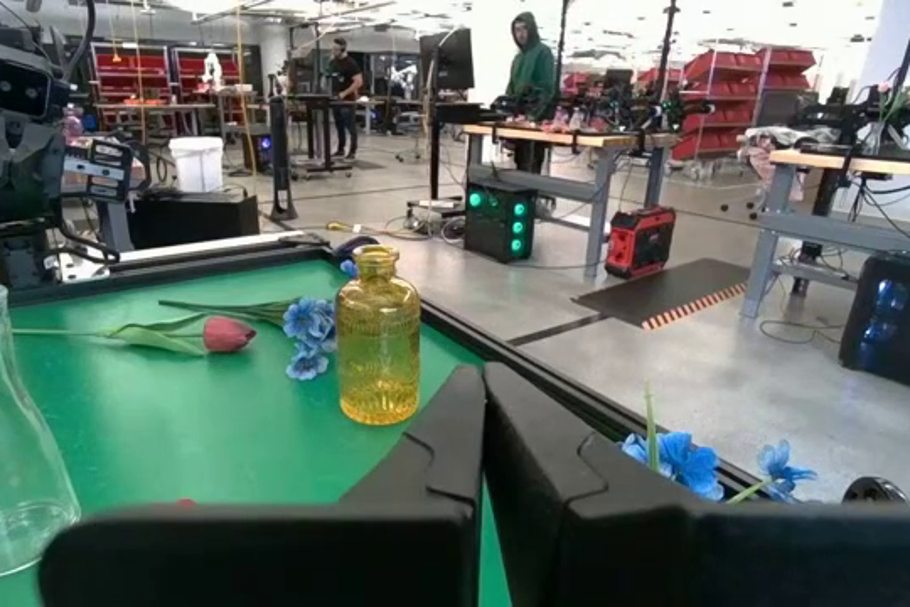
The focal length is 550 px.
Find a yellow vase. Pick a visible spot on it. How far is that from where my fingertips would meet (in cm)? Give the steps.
Where the fingertips would meet: at (469, 393), depth ≈ 10.9 cm
Yellow vase: at (376, 297), depth ≈ 39.4 cm
Forward = object depth − fingertip depth = 39.4 − 10.9 = 28.5 cm
Right of the fingertips ≈ -3.9 cm
Down from the fingertips ≈ -2.1 cm
Straight-line distance = √(forward² + right² + down²) = √(28.5² + (-3.9)² + (-2.1)²) = 28.8 cm
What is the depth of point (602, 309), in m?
3.107
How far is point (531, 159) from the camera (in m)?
4.053
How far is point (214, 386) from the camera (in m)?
0.462
